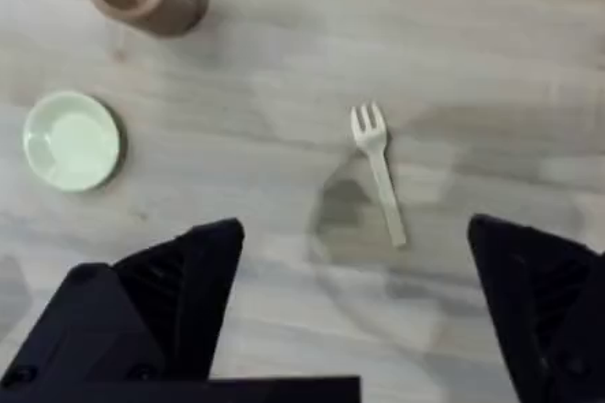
Do you know how wide the pale yellow plate at (70, 130) is? -> Best guess: 8.0 centimeters.
Tell me the distance from the viewpoint to the pale yellow plate at (70, 130). -> 40.1 centimeters or so.
